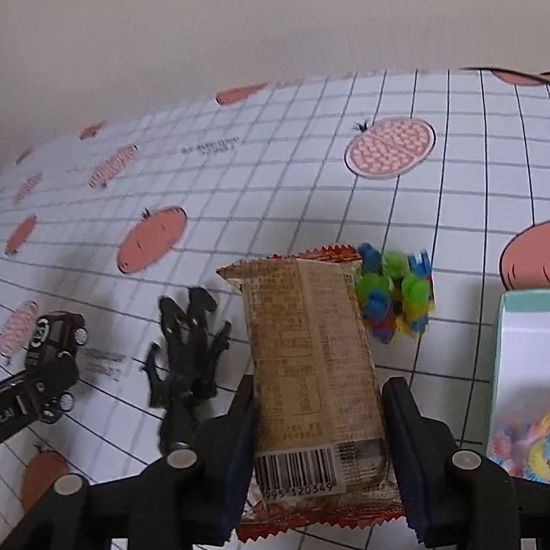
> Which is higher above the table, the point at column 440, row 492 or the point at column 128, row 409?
The point at column 440, row 492
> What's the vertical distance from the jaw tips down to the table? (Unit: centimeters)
~5.5cm
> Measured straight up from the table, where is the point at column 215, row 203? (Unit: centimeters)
~0.0cm
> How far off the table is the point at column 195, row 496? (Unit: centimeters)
~11.0cm
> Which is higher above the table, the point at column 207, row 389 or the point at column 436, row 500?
The point at column 436, row 500
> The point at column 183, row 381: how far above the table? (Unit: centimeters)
~2.4cm
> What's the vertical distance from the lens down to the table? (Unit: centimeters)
~17.8cm
